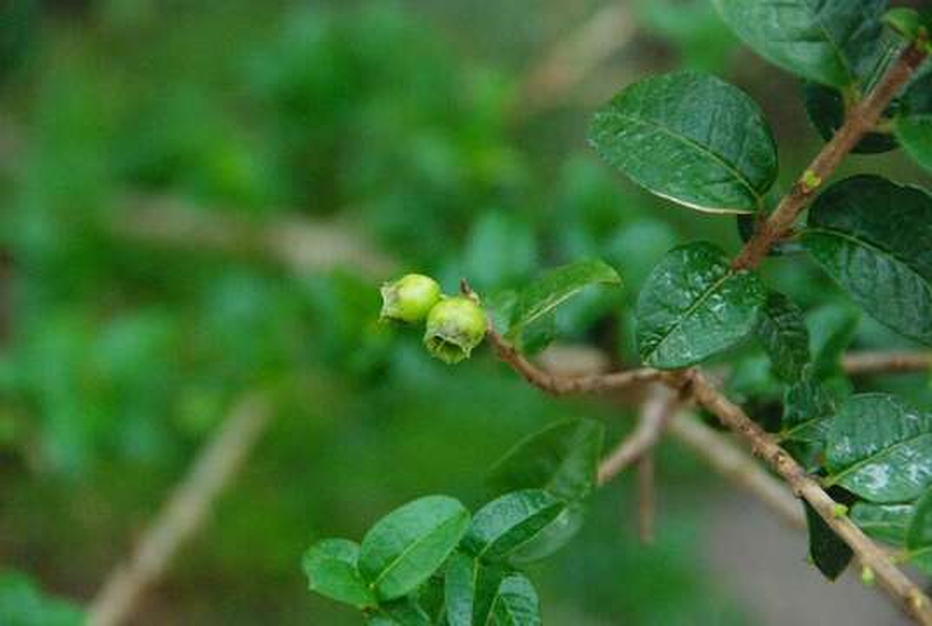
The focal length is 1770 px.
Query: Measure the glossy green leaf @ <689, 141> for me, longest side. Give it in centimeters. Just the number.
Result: 2.5
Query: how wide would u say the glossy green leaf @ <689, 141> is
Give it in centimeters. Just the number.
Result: 1.7
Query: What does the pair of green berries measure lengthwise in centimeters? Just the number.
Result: 1.4
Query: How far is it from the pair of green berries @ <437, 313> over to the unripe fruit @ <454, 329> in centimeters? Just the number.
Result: 0.3
